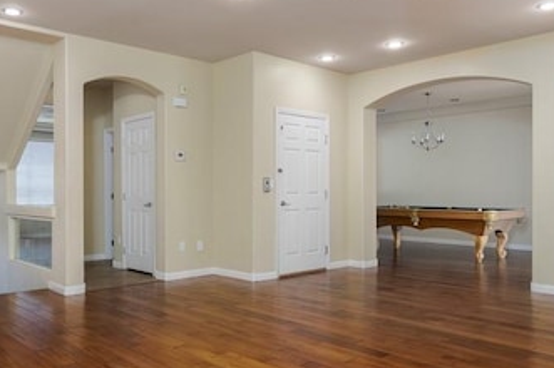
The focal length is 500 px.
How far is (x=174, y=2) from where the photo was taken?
4.42m

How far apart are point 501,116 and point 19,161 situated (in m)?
8.62

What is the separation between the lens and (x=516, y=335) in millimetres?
4019

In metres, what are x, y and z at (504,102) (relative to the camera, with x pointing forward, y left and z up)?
(10.02, -4.20, 1.51)

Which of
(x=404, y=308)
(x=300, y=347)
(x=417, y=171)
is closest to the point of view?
(x=300, y=347)

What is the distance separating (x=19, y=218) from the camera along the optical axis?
6.16 meters

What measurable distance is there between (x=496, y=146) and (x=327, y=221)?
4816 millimetres

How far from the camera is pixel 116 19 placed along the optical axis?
15.7 feet

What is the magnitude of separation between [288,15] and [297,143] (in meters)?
2.14

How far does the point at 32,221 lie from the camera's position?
19.1ft

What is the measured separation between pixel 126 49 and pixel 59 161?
1519 millimetres

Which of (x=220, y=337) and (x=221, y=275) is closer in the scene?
(x=220, y=337)

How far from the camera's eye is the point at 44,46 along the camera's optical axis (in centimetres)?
542

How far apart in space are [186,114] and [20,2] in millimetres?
2452

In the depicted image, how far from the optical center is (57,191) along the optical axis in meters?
5.27

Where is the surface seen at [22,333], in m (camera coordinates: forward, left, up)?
(3.68, 1.97, -1.16)

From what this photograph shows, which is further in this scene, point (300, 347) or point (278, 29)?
point (278, 29)

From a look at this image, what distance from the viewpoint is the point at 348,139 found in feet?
24.7

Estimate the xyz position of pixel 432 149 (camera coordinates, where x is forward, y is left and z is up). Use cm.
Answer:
(1104, -321, 71)

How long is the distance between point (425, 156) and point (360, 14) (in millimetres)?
6816

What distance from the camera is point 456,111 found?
1067 cm

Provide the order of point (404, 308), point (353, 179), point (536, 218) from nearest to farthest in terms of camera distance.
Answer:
point (404, 308) → point (536, 218) → point (353, 179)

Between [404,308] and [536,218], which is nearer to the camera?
[404,308]
